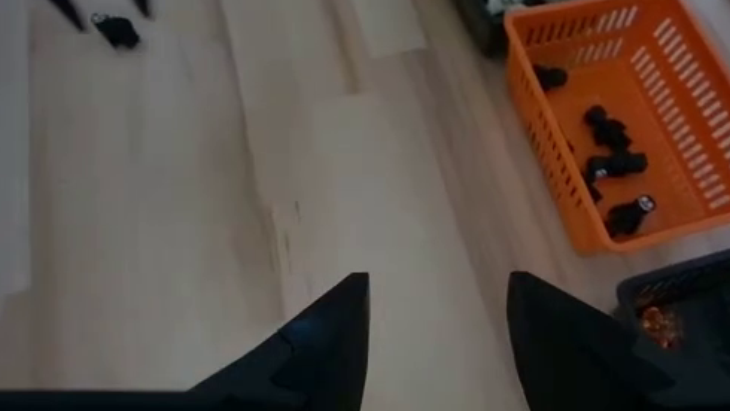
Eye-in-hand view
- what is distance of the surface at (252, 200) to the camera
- About 30.5 cm
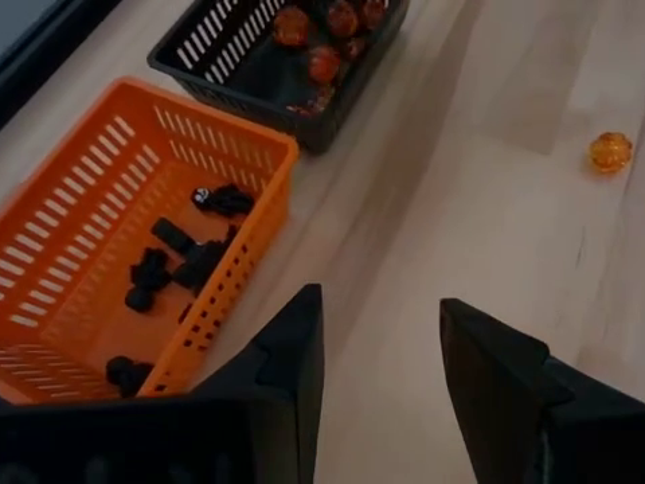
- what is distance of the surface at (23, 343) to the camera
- About 23.3 cm
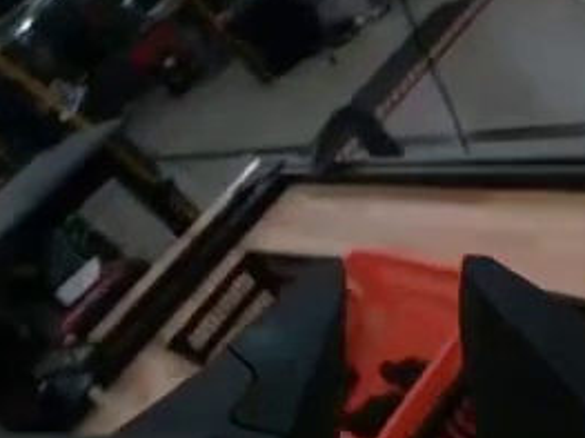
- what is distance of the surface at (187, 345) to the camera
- About 61.3 cm
